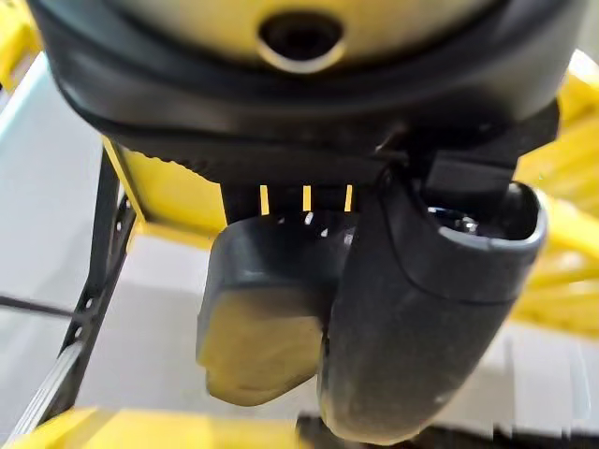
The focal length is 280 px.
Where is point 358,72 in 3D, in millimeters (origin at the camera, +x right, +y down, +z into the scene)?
(8, -29, 50)

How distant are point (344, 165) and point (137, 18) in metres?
0.05

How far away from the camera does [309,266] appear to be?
0.10 m

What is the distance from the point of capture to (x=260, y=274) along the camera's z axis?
0.10 meters

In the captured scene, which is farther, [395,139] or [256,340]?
[256,340]

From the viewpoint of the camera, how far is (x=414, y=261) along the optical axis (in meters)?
0.06

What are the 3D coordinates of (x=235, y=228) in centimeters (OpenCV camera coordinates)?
(-3.1, -0.3, 11.1)

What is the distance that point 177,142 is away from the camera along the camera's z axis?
62mm

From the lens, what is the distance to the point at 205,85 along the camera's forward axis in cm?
4.9

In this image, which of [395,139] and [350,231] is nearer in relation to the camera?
[395,139]

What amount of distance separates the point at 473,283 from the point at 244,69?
6.2 cm

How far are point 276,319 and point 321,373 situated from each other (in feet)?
0.08

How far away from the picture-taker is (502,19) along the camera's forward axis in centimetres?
4.4

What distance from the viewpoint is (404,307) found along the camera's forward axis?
0.07 m

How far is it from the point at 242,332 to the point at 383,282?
6.8cm

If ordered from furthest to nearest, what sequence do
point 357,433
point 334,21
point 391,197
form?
point 357,433 > point 391,197 > point 334,21

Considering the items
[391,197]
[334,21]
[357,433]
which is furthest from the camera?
[357,433]

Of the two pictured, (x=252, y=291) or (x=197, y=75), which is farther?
(x=252, y=291)

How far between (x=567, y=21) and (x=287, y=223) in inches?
3.43

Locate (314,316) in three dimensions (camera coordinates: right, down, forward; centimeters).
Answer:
(0.1, 2.8, 9.8)

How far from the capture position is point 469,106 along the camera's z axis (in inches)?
2.12

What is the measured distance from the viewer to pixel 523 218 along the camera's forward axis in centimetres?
6.4

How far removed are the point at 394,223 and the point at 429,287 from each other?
0.054ft
